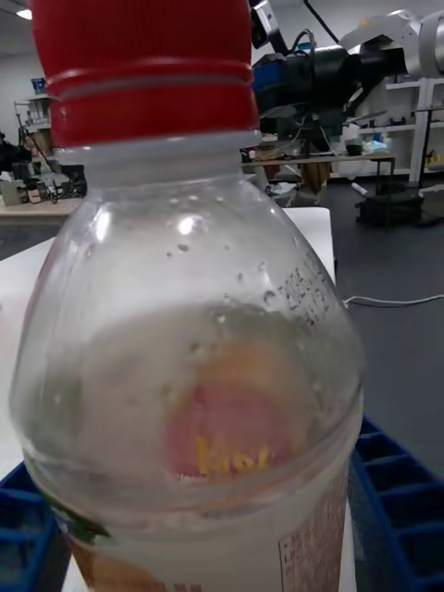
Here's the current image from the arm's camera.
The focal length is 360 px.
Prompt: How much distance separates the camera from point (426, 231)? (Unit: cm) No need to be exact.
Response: 321 centimetres

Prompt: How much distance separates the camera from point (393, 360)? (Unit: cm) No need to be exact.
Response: 169 centimetres

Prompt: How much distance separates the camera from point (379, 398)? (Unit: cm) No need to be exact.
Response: 148 centimetres

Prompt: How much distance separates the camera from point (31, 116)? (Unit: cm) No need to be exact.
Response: 698 centimetres

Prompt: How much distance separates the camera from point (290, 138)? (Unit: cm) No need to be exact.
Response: 352 centimetres

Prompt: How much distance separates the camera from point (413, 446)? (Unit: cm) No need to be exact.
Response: 125 centimetres

